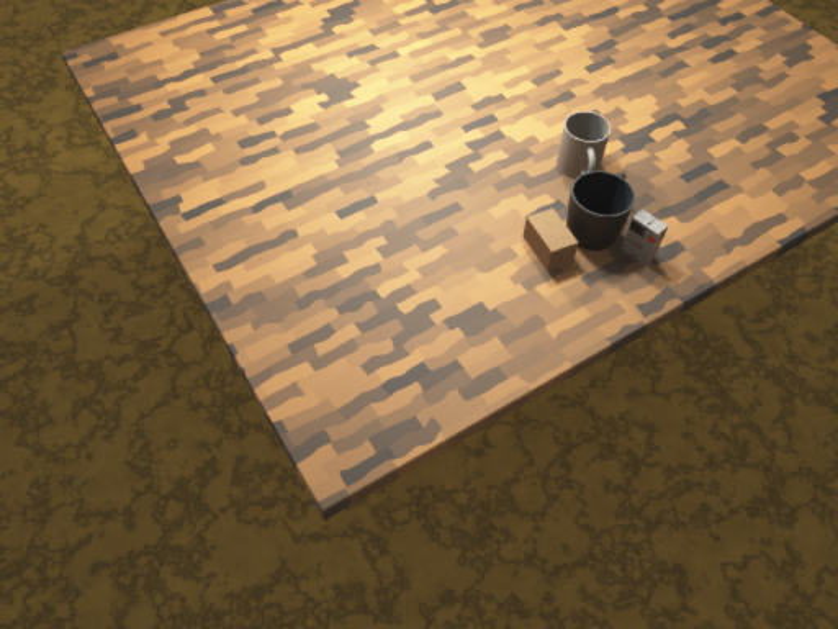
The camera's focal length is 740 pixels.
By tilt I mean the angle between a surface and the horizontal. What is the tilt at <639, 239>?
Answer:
roughly 90 degrees
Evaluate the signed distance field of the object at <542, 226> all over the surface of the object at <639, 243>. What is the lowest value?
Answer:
roughly 8 cm
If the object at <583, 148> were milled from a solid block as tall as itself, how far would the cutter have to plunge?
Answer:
roughly 8 cm
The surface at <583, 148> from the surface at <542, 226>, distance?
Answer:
roughly 16 cm
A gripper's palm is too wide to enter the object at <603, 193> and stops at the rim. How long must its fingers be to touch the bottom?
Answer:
roughly 8 cm
